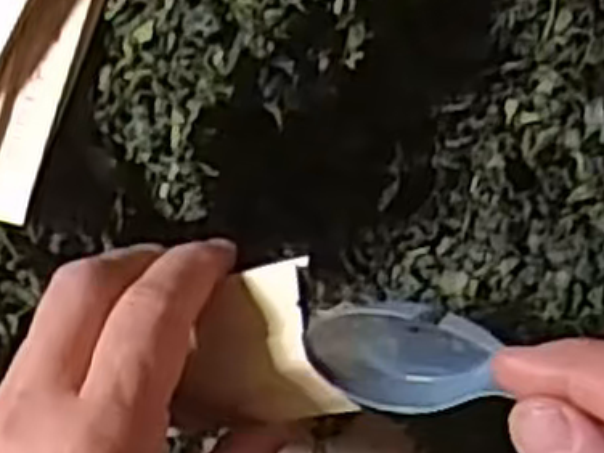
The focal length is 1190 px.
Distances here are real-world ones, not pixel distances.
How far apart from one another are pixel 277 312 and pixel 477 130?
4.68 inches

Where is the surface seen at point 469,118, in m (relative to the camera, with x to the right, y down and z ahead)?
(0.058, -0.037, 0.414)

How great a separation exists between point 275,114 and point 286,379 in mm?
94

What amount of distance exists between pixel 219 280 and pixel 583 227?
14.0cm

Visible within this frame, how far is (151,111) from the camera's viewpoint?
15.20 inches

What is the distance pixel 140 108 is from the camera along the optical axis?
1.272 feet

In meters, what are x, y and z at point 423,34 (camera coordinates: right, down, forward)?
(0.041, -0.064, 0.402)

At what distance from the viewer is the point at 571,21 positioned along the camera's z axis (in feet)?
1.306

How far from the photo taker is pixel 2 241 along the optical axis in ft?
1.314

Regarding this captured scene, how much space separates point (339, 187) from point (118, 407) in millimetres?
153

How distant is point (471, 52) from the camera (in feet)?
1.341

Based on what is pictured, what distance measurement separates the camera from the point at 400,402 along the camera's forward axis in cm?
32.6

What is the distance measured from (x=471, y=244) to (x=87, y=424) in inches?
7.11

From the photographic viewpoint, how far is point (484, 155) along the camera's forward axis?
41.2 cm

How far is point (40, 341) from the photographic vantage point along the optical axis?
1.051ft

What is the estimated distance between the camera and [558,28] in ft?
1.309

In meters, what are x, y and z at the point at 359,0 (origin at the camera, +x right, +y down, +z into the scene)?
(0.018, -0.071, 0.378)

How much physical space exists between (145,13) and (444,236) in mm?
135
